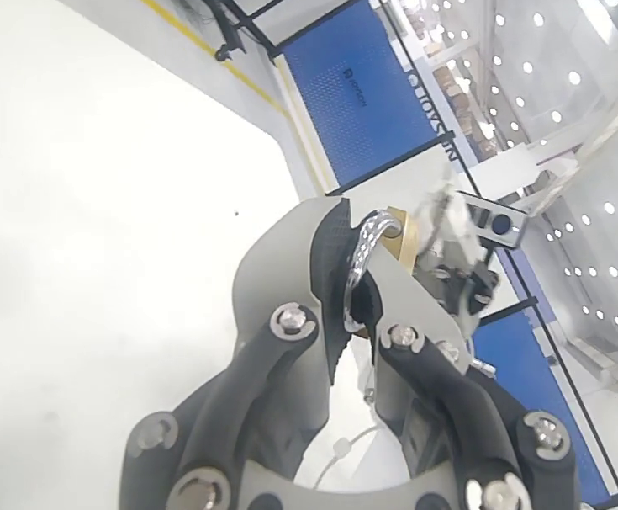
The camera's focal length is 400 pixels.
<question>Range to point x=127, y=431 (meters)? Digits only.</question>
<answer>0.301</answer>
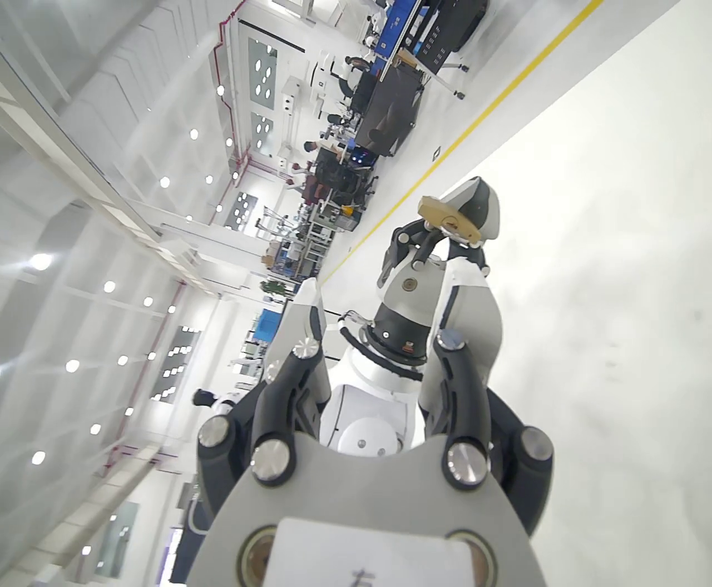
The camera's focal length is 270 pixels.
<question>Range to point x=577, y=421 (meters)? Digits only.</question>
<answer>0.233</answer>
